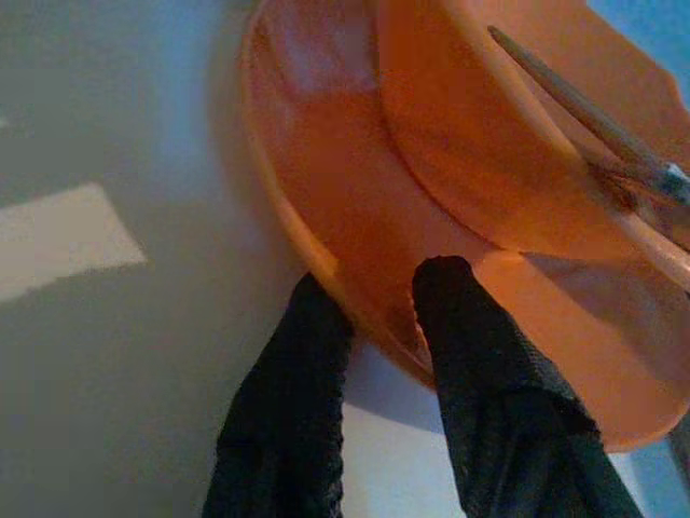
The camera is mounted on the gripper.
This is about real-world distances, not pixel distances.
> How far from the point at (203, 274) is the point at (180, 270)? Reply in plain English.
0.005 m
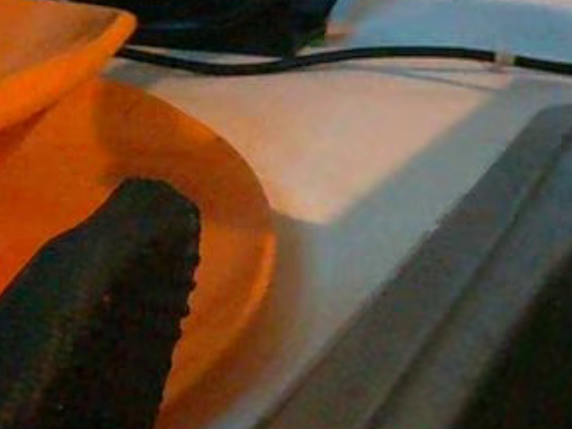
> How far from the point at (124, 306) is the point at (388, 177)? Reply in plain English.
0.178 m
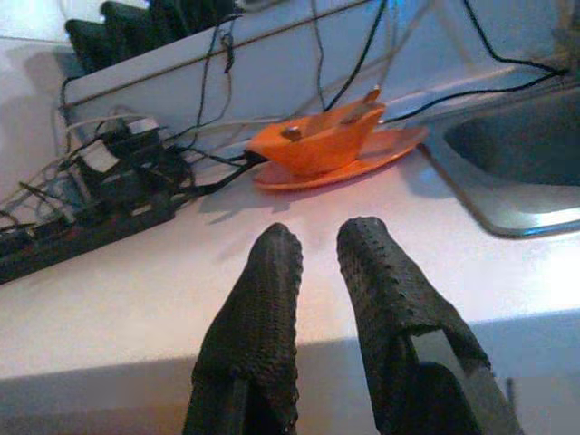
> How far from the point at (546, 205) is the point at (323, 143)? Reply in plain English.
0.224 m
